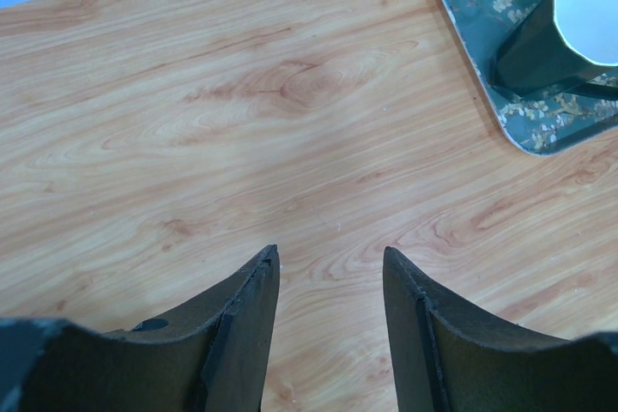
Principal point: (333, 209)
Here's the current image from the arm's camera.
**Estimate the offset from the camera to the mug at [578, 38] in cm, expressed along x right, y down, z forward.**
(18.0, -12.6, 27.0)

